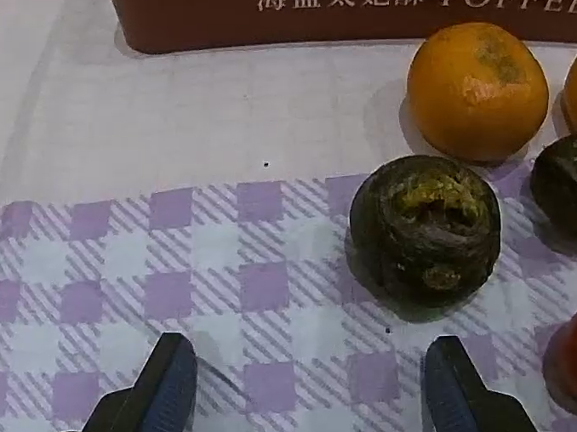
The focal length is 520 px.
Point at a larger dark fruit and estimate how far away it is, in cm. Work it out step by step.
Position in the image: (423, 235)
Opposite edges: (425, 156), (425, 308)
Apparent span = 308 − 156 = 152 px
Actual span ≈ 3.7 cm
Distance = focal length × actual span ÷ apparent span = 520 × 3.7 ÷ 152 = 12.7 cm
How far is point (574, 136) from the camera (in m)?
0.137
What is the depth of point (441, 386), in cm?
10.9
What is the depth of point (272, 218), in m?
0.147
